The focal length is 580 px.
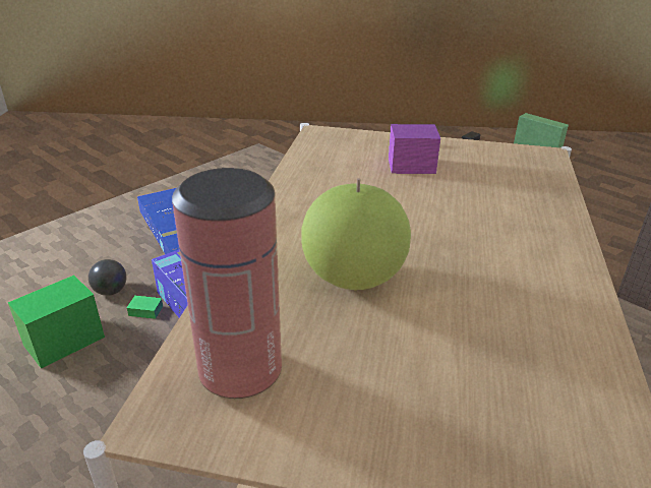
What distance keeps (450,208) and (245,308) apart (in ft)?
0.983

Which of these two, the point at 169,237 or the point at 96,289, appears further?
the point at 169,237

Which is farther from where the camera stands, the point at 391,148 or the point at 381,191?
the point at 391,148

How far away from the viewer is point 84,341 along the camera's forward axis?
80.8 cm

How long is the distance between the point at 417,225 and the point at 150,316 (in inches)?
19.61

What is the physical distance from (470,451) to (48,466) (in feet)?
1.738

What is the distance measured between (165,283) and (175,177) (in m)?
0.451

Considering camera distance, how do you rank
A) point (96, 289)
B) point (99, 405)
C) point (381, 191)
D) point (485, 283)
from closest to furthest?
point (381, 191)
point (485, 283)
point (99, 405)
point (96, 289)

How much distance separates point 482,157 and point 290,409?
0.417 metres

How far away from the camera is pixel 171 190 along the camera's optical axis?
1.135 meters

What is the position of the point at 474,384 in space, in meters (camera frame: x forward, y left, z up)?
(0.366, -0.094, -0.089)

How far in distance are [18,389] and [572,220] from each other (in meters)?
0.692

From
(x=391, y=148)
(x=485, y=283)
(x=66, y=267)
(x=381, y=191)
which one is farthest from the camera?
(x=66, y=267)

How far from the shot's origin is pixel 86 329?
80.3 cm

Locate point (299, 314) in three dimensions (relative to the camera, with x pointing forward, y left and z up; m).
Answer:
(0.421, 0.019, -0.052)

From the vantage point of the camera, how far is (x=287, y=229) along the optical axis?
0.520 meters

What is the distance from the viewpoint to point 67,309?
76.8cm

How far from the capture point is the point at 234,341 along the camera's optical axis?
12.73 inches

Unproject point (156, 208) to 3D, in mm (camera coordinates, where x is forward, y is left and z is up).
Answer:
(1074, 315, 65)

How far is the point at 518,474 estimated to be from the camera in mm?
312

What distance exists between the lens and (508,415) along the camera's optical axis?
34.6 centimetres

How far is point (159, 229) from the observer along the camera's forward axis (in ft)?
3.328
